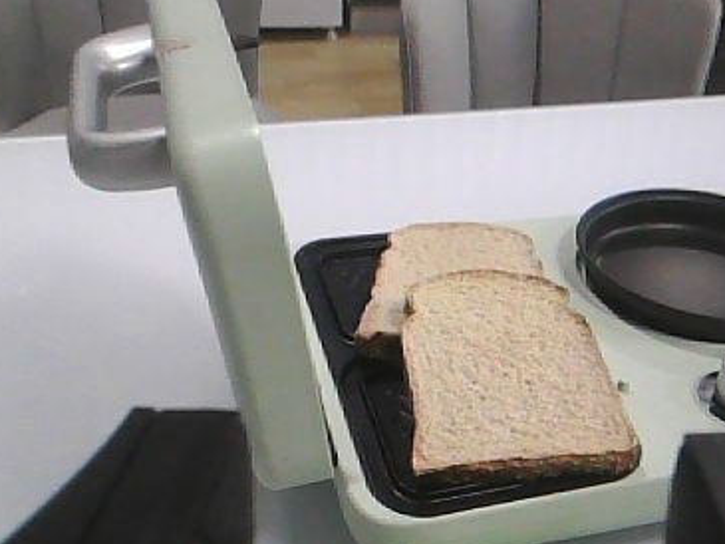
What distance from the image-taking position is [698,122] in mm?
980

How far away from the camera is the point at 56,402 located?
0.59 m

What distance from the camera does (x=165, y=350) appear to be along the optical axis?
631mm

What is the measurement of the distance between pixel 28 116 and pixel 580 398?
1379mm

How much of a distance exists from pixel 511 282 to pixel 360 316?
91 mm

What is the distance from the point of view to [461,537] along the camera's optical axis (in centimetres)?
44.1

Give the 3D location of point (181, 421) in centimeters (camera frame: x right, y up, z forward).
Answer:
(-2.0, -1.6, 10.9)

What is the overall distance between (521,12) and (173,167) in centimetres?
118.2

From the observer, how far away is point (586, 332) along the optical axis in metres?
0.51

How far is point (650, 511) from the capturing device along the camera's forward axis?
46.9 centimetres

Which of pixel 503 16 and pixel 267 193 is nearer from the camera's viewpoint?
pixel 267 193

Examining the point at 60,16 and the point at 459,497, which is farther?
the point at 60,16

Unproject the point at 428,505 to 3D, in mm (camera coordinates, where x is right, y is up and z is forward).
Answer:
(30, -105, 441)

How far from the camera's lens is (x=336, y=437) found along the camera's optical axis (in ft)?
1.55

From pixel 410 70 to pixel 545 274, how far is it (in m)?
0.82

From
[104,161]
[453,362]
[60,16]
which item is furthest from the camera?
[60,16]

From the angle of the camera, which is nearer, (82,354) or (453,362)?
(453,362)

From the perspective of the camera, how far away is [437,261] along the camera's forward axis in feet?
1.93

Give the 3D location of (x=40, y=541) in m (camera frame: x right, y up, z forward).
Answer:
(-0.028, -0.023, 0.089)

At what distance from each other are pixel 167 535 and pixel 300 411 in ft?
0.95

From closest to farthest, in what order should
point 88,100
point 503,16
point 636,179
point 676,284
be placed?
1. point 88,100
2. point 676,284
3. point 636,179
4. point 503,16

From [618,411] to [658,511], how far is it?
0.05 m

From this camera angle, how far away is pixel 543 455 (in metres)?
0.45
